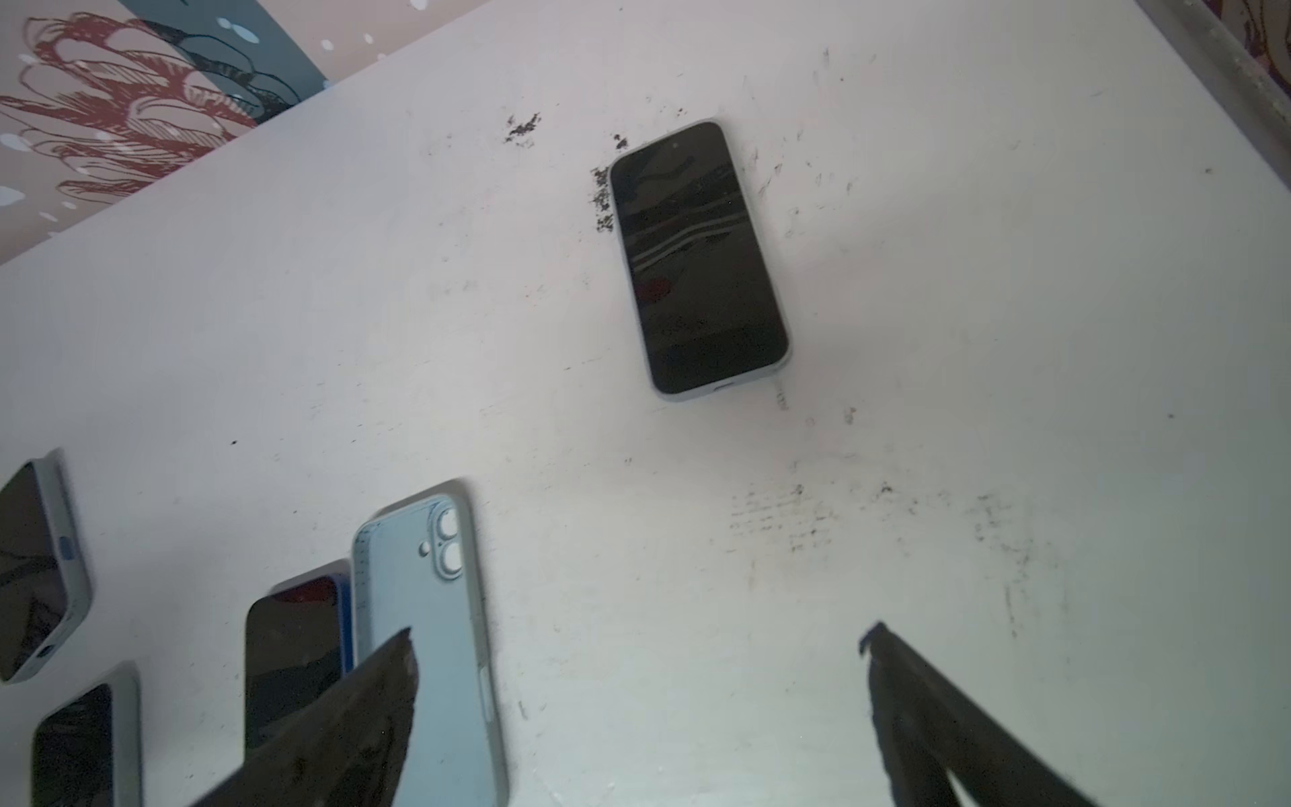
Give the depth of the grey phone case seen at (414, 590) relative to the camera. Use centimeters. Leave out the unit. 25.3
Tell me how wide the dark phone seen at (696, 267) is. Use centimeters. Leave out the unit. 7.0
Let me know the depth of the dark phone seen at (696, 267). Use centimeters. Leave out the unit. 24.6
